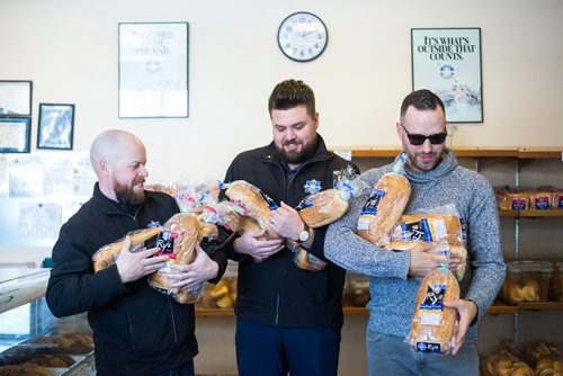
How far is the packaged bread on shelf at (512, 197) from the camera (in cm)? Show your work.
Endpoints: (496, 197), (529, 197)
Real size ≈ 22.5 cm
Size in pixels = 529 − 496 = 33 px
Focal length ≈ 520 px
Distance from the camera = focal length × real size / size in pixels = 520 × 22.5 / 33 = 354.5 cm
